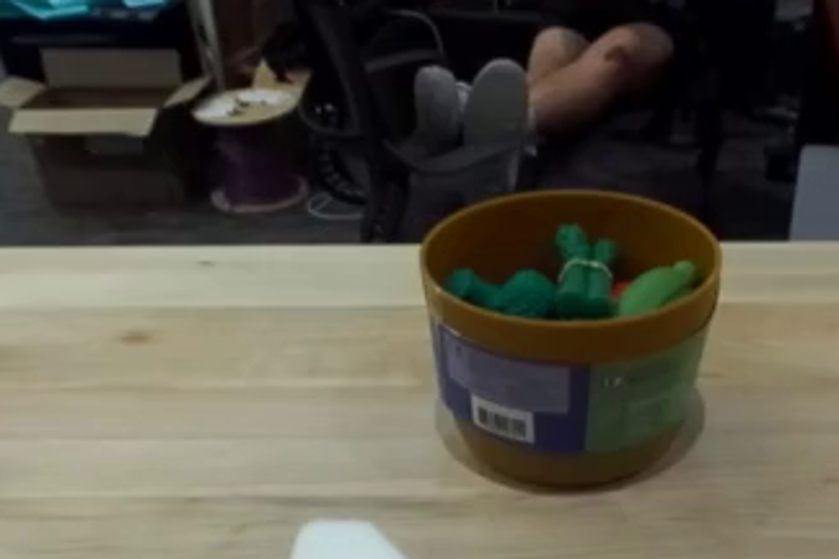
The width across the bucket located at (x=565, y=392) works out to 12.1 centimetres.
